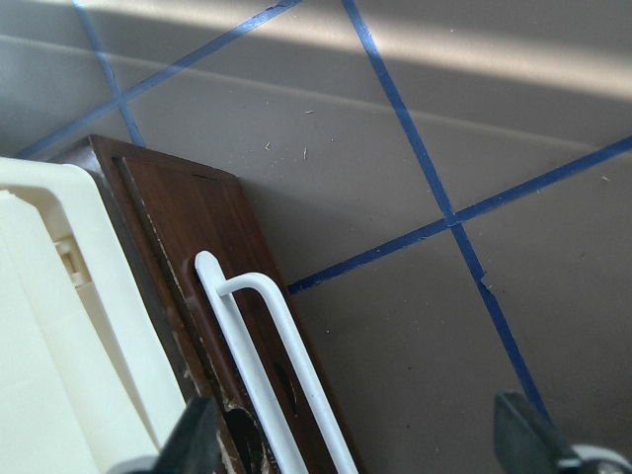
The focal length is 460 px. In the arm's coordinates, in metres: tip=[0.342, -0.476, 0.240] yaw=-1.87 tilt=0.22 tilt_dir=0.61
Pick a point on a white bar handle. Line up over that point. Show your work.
White bar handle: at (218, 288)
Spot straight below the gripper: (383, 312)
Gap right in the picture ≈ -0.082 m
Gap up in the picture ≈ 0.035 m
Picture right, in the arm's axes = (cos(yaw), sin(yaw)) = (cos(-1.87), sin(-1.87)) = (-0.295, -0.956)
Picture up, in the arm's axes = (-sin(yaw), cos(yaw)) = (0.956, -0.295)
Move = gap right × picture right + gap up × picture up = -0.082 × (-0.295, -0.956) + 0.035 × (0.956, -0.295) = (0.058, 0.068) m
Goal = tip + move = (0.342, -0.476) + (0.058, 0.068) = (0.400, -0.408) m
Distance to move = √(0.058² + 0.068²) = 0.089 m
Already lined up (within 0.02 m)? 0.089 ≥ 0.02, so no
